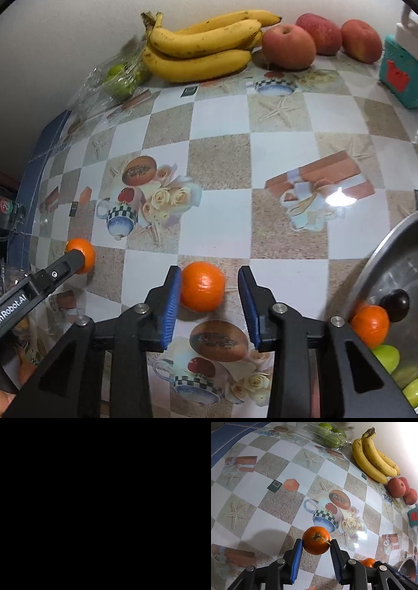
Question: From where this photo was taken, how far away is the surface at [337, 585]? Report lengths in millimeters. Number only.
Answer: 146

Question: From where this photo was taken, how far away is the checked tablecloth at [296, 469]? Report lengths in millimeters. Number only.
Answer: 212

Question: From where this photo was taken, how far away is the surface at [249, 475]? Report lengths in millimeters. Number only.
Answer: 175

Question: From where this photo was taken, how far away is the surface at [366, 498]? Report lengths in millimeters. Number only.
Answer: 243

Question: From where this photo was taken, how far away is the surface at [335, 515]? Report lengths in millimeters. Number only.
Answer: 199

